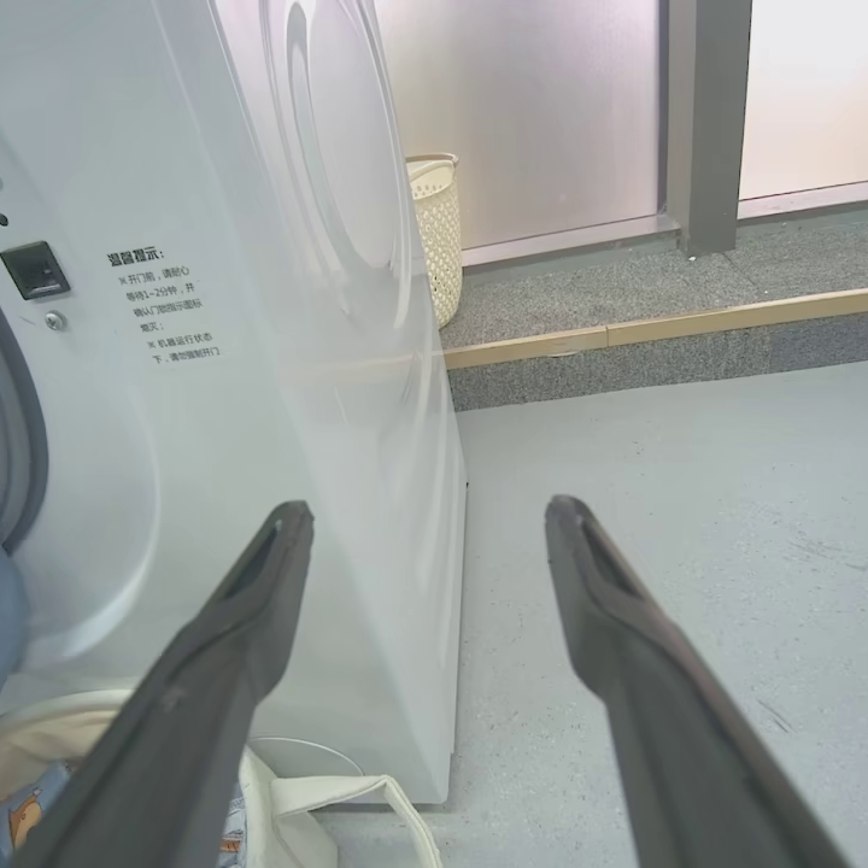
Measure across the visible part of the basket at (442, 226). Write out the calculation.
Actual span: about 25.8 cm
Edge pixels: (431, 154), (455, 312)
Span in pixels = sqrt((455 - 431)^2 + (312 - 154)^2) = 160 px
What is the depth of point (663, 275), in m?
1.031
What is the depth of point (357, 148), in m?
0.418
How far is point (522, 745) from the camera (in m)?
0.525
